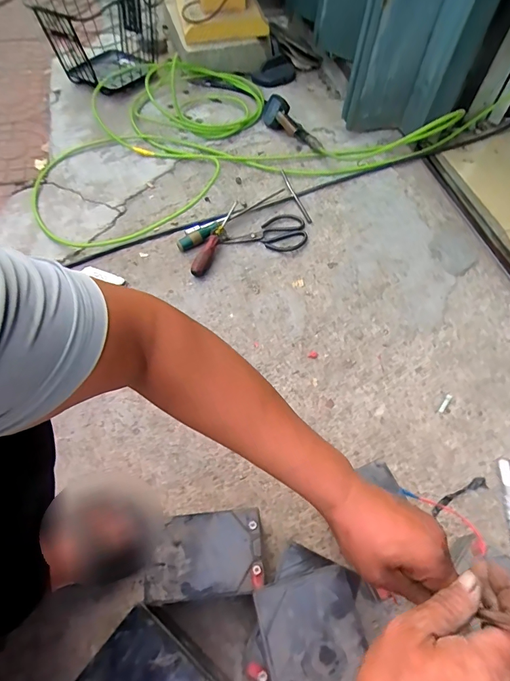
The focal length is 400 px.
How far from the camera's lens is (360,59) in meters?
0.981

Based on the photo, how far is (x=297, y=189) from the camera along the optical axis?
40.20 inches

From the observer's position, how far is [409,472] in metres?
0.654

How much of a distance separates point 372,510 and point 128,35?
1.836m

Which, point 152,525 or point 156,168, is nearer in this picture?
point 152,525

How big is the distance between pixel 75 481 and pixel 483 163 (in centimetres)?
119.2

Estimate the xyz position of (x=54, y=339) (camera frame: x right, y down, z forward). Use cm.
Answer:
(-11.7, -0.1, 23.4)

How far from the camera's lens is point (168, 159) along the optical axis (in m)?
1.144

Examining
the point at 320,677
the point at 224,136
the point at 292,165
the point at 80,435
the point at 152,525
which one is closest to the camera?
the point at 320,677

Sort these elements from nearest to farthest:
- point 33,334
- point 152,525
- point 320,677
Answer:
point 33,334 → point 320,677 → point 152,525

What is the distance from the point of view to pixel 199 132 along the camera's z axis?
122.5 centimetres

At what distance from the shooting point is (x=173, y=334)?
325 millimetres

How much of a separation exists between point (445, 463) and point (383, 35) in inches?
37.41

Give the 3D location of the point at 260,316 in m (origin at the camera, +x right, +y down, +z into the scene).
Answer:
(0.011, -0.049, 0.824)

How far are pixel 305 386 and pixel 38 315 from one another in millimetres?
569

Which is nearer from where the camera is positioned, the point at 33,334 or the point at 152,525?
the point at 33,334

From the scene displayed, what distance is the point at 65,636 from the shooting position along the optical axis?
547 millimetres

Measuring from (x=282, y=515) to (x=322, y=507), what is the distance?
290 millimetres

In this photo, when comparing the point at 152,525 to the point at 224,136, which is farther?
the point at 224,136

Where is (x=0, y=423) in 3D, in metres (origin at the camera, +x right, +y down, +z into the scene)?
(-0.137, 0.045, 0.216)

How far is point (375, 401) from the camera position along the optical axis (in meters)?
0.723

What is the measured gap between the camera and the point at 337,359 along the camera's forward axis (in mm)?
770

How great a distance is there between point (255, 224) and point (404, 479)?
0.648 m
